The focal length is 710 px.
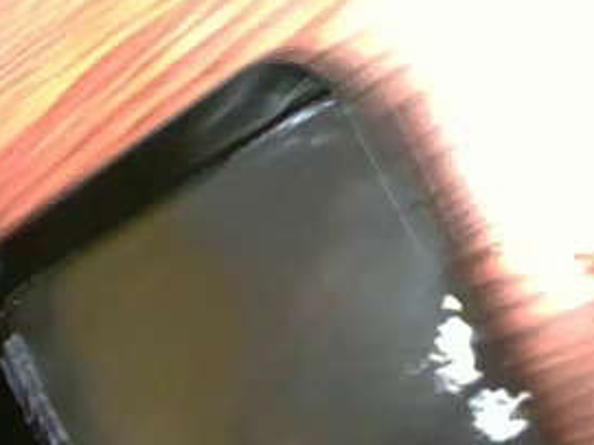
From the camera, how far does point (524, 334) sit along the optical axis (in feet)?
0.698

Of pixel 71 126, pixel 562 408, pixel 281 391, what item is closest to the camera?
pixel 562 408

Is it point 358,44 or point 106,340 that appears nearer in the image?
point 358,44

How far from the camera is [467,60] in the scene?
0.218 metres

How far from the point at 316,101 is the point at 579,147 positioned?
0.083 meters

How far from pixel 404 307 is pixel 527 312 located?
39mm

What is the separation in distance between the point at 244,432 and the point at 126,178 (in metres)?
0.095

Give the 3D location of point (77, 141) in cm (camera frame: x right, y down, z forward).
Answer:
(-8.0, -2.9, 27.9)

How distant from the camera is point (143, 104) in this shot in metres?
0.267

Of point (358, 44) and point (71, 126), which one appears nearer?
point (358, 44)

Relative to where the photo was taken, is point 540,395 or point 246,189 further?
point 246,189

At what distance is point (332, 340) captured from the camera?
0.771 feet

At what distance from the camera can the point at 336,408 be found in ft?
0.772

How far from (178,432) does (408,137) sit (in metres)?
0.134

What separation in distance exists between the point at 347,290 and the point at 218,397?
63 millimetres

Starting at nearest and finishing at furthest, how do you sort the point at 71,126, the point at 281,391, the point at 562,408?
the point at 562,408 → the point at 281,391 → the point at 71,126

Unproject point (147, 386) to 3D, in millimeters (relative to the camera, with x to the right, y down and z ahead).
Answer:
(-53, 60, 265)

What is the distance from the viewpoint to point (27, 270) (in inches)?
10.67

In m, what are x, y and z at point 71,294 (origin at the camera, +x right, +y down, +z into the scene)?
(-0.083, 0.028, 0.277)

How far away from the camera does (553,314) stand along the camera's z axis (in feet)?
0.685

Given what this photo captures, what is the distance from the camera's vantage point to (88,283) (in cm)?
27.4

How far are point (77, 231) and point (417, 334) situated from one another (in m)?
0.121

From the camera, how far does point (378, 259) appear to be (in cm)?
22.8
